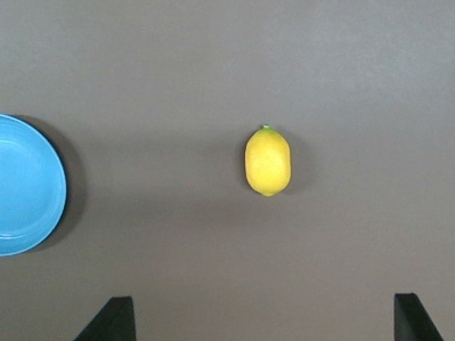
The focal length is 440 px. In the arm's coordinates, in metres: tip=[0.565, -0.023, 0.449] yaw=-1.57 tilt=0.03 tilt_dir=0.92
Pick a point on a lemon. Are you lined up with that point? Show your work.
Lemon: at (266, 161)
Where the gripper would land: (289, 155)
Gap right in the picture ~ -0.029 m
Gap up in the picture ~ -0.004 m
Picture right, in the arm's axes = (cos(yaw), sin(yaw)) = (cos(-1.57), sin(-1.57)) = (0.001, -1.000)
Picture up, in the arm's axes = (-sin(yaw), cos(yaw)) = (1.000, 0.001)
Move = gap right * picture right + gap up * picture up = -0.029 * (0.001, -1.000) + (-0.004) * (1.000, 0.001) = (-0.004, 0.029) m
New position = tip + move = (0.565, -0.023) + (-0.004, 0.029) = (0.561, 0.006) m
Length of the move = sqrt((-0.004)**2 + 0.029**2) = 0.029 m
Lined up (within 0.02 m)? 0.029 >= 0.02, so no
